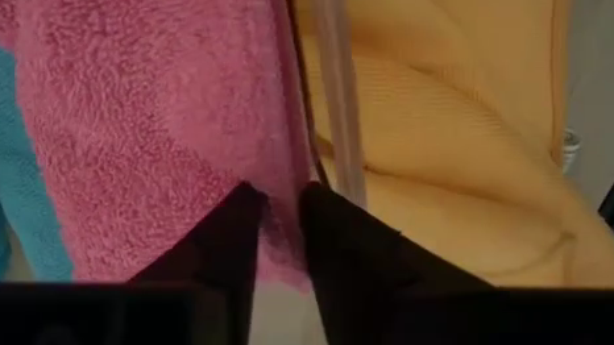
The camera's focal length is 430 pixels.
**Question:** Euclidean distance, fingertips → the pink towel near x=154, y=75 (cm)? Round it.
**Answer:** Around 5 centimetres

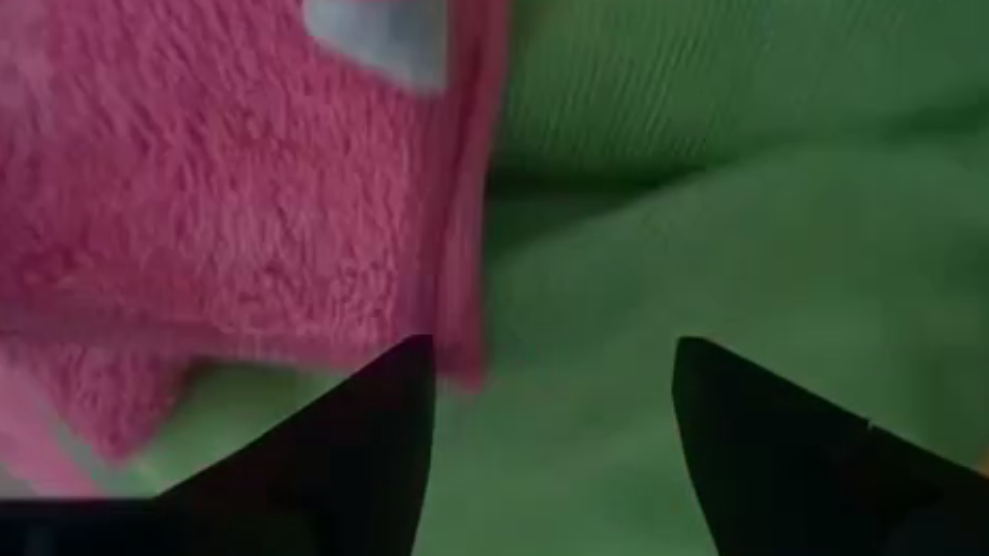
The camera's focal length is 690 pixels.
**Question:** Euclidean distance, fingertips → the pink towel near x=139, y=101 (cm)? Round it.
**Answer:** Around 10 centimetres

